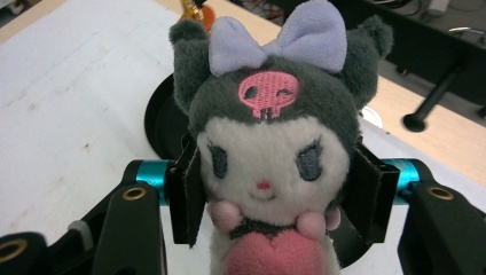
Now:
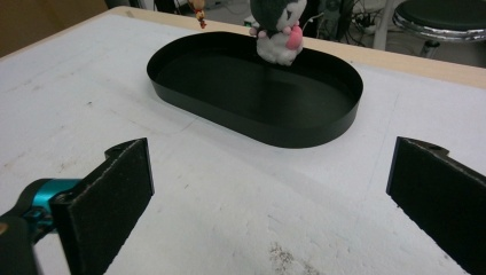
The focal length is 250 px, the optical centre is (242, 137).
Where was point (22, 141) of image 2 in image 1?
[24, 192]
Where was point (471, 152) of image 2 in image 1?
out of view
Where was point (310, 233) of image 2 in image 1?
out of view
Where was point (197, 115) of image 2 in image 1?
hidden
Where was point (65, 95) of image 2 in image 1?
[62, 126]
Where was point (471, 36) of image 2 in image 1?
out of view
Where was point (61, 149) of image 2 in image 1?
[61, 213]
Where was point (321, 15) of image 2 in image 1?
out of view
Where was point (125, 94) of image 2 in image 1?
[123, 138]
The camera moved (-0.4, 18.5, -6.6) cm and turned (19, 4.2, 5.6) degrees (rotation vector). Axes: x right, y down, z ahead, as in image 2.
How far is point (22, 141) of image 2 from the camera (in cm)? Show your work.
Same point in image 1: (24, 192)
Lens distortion: small
Without the rotation = (24, 192) rotated by (-19, -4.2, -5.6) degrees = (-40, 328)
Shift in y = 328 - 141 = 187 px
Pixels from centre = 328 - 137 = 191 px
Depth = (focal length * move down - pixels from centre * move ahead) / shift = (250 * 18.5 - 191 * (-6.6)) / 187 = (4625 - (-1260.6)) / 187 = 5885.6 / 187 = 31.5 cm
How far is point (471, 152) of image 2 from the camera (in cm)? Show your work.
Same point in image 1: out of view, so can't triangulate
Depth by eye ≈ 23.3 cm
